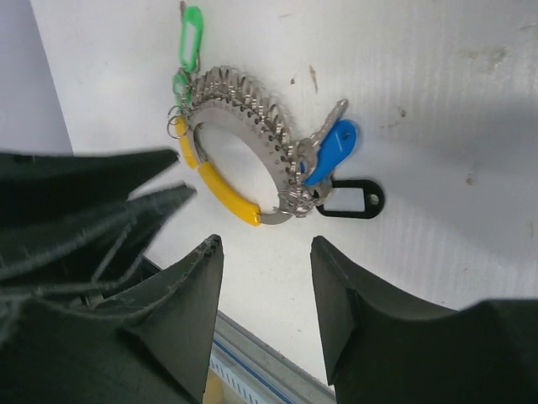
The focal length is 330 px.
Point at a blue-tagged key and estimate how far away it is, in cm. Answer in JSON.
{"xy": [332, 147], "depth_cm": 18.4}
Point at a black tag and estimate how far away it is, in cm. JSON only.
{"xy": [374, 199], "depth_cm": 18.0}
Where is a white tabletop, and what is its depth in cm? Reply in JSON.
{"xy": [437, 93], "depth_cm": 14.2}
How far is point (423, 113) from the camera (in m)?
0.15
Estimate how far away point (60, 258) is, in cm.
17.4
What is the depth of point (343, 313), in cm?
8.7
